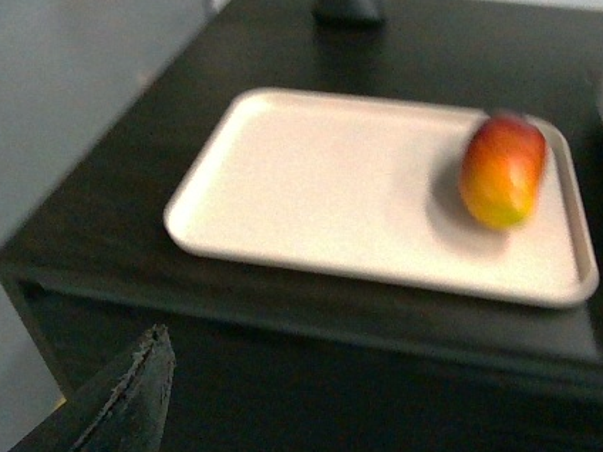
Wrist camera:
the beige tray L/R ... left
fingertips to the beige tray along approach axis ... 34.1 centimeters
